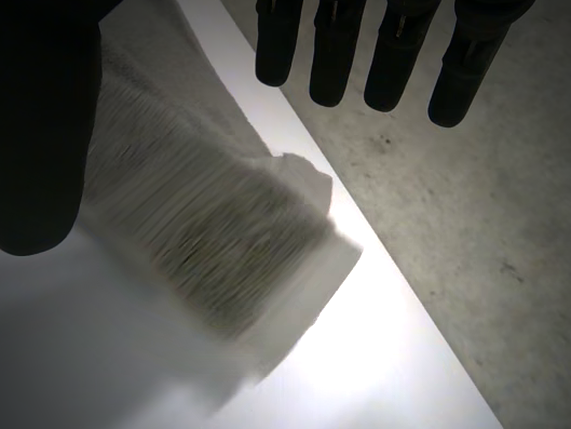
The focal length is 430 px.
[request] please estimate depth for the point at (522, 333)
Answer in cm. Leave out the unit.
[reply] 49.7
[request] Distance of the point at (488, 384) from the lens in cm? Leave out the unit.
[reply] 51.8
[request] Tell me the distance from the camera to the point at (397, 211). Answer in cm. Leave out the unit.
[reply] 55.2
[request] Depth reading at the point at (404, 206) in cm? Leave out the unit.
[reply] 54.7
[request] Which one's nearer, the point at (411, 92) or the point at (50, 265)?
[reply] point at (50, 265)
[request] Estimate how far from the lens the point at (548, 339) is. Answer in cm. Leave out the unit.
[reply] 48.5
